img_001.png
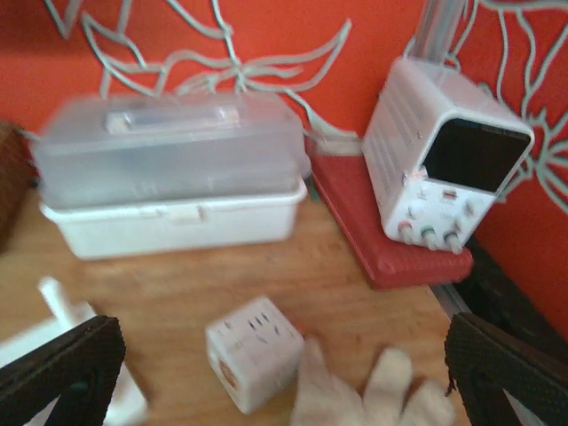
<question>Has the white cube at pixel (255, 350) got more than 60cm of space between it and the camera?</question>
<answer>no</answer>
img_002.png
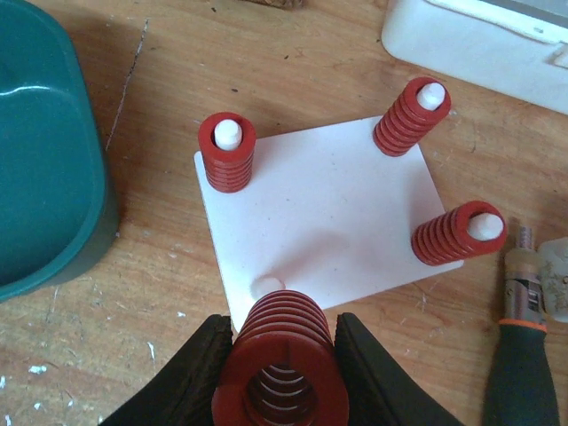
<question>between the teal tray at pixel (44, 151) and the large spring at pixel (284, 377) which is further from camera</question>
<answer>That's the teal tray.</answer>
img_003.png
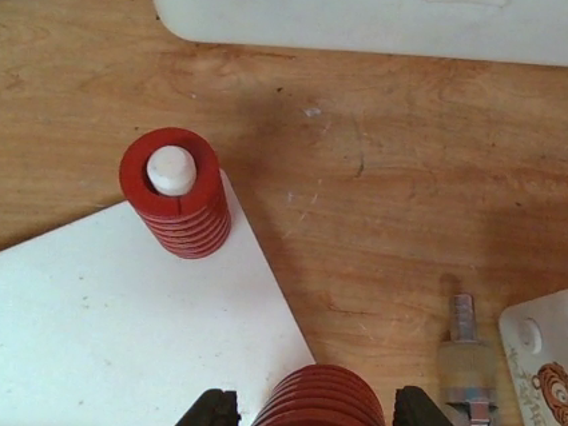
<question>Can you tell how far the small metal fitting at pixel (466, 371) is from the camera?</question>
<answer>That's 18.9cm.</answer>
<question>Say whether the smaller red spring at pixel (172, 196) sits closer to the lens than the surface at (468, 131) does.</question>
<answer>yes</answer>
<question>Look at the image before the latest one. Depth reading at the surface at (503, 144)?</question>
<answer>Roughly 28.3cm from the viewpoint.</answer>
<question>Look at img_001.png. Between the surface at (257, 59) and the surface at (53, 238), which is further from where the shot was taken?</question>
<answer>The surface at (257, 59) is further.</answer>
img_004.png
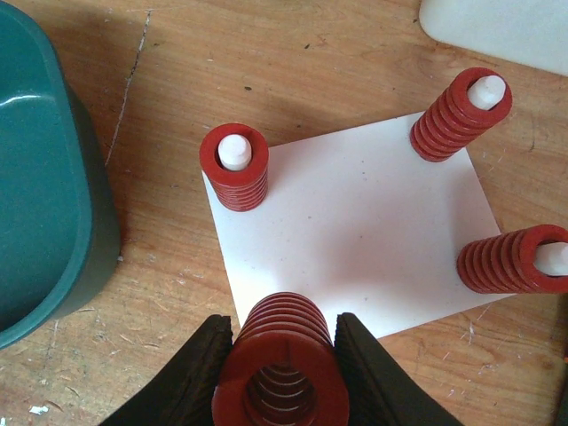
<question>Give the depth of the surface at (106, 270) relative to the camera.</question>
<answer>About 17.5cm from the camera.</answer>
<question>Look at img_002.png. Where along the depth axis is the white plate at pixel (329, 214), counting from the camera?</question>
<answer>It's 23.0cm away.</answer>
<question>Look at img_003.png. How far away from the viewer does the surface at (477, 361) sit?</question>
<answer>Depth: 19.0cm.</answer>
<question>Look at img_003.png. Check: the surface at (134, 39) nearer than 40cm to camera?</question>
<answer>yes</answer>
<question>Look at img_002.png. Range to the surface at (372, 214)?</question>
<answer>Roughly 23.4cm.</answer>
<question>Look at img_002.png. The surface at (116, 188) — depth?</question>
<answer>22.8cm.</answer>
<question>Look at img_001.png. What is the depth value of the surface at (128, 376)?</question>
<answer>Looks like 27.0cm.</answer>
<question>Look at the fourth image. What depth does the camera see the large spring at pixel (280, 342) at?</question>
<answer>I'd estimate 7.9cm.</answer>
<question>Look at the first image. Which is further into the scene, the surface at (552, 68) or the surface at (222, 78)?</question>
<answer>The surface at (222, 78) sits farther back.</answer>
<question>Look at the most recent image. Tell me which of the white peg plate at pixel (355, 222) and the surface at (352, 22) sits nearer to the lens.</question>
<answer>The white peg plate at pixel (355, 222), by the look of it.</answer>
